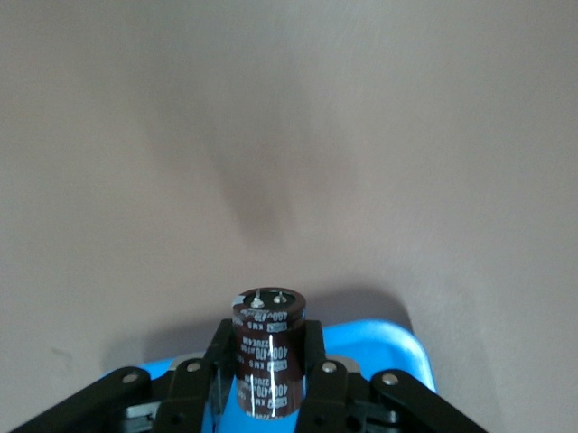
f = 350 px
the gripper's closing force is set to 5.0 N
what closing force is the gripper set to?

5.0 N

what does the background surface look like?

plain greyish-beige surface

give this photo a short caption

robot gripper holding a brown capacitor

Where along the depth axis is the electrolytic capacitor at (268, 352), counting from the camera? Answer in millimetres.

About 131 millimeters.

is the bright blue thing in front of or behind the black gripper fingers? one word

behind

